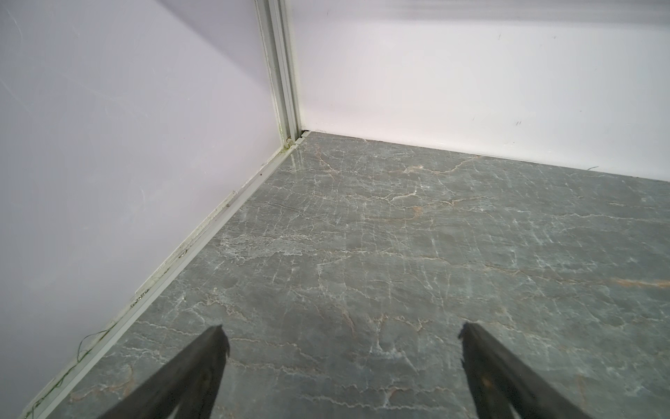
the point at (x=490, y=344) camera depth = 3.1 inches.
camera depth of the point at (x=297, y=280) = 9.1 inches.
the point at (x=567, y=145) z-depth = 14.2 inches.
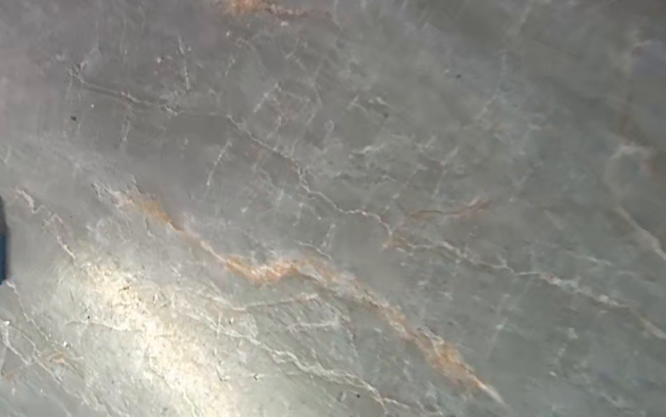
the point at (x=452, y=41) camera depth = 9.6 inches.
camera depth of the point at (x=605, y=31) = 9.5 inches.
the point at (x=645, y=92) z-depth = 9.6 inches.
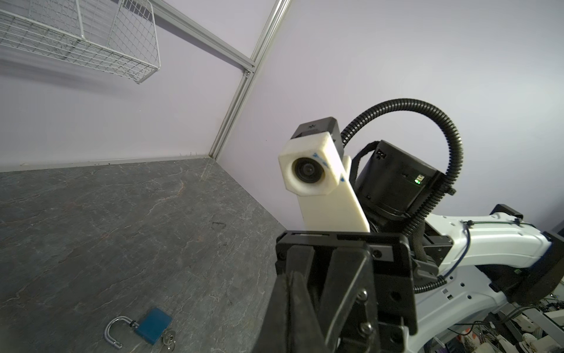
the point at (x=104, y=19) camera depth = 15.3 inches.
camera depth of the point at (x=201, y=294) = 15.7 inches.
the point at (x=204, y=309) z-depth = 14.9 inches.
